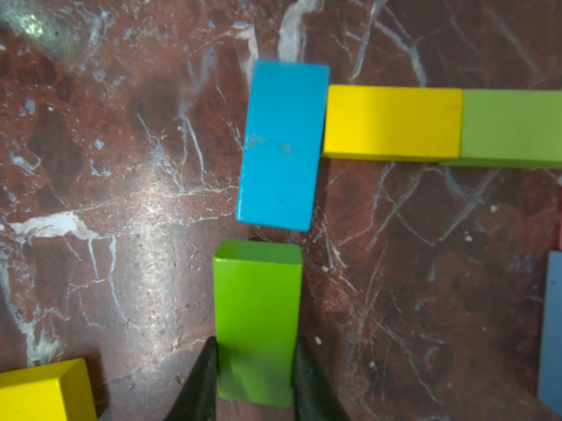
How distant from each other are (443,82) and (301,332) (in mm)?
119

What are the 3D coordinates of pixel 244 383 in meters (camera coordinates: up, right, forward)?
(-0.063, -0.014, 0.090)

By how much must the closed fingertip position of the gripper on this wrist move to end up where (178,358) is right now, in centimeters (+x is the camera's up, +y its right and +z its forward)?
(-1.4, -3.8, 1.2)

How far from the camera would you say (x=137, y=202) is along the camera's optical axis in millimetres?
103

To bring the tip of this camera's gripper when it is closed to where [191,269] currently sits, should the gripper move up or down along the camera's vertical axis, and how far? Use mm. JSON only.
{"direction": "up", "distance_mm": 25}

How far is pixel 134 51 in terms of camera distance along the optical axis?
102 mm

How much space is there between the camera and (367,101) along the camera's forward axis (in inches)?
3.76

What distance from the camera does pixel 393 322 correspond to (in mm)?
111

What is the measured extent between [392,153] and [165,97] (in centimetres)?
9.9

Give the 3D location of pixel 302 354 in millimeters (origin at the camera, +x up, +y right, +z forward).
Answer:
(-46, 7, 83)

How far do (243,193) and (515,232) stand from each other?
117 millimetres

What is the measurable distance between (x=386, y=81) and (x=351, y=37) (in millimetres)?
23

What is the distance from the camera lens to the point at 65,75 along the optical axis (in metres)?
0.100

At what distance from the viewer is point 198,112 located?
104 mm

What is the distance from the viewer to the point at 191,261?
10.5cm

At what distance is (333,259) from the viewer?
0.358 feet

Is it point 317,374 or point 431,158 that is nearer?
point 317,374

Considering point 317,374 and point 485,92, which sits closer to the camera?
point 317,374

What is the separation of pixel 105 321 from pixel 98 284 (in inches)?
0.67

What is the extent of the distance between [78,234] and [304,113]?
11.4 cm

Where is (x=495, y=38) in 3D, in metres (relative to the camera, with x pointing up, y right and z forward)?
(0.067, 0.089, 0.111)

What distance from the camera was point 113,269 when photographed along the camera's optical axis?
10.3 centimetres

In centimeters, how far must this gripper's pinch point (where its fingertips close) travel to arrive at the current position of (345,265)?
5.0

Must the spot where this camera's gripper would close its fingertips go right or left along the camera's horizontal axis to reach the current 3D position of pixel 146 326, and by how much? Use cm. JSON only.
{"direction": "left", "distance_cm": 5.3}
